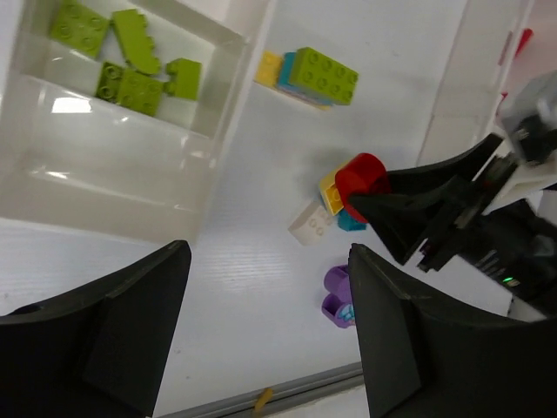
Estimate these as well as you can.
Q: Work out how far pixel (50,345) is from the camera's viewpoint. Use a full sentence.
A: In camera coordinates, pixel (50,345) has a depth of 0.06 m.
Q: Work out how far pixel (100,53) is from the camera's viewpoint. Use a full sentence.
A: In camera coordinates, pixel (100,53) has a depth of 0.28 m.
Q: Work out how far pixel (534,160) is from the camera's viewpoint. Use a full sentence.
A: In camera coordinates, pixel (534,160) has a depth of 0.19 m.
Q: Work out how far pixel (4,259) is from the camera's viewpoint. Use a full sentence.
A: In camera coordinates, pixel (4,259) has a depth of 0.29 m.
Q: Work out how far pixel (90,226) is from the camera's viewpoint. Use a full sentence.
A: In camera coordinates, pixel (90,226) has a depth of 0.24 m.
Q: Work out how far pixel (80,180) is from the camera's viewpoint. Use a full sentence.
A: In camera coordinates, pixel (80,180) has a depth of 0.30 m.
